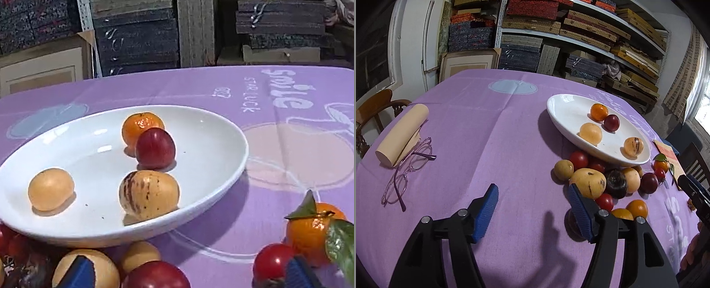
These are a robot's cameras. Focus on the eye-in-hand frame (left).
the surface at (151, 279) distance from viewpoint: 16.5 centimeters.
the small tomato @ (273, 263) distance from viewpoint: 17.4 centimeters.
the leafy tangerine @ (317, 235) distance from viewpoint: 18.0 centimeters.
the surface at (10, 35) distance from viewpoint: 155.9 centimeters.
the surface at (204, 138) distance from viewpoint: 35.7 centimeters.
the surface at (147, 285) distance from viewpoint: 16.3 centimeters.
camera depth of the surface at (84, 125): 40.2 centimeters.
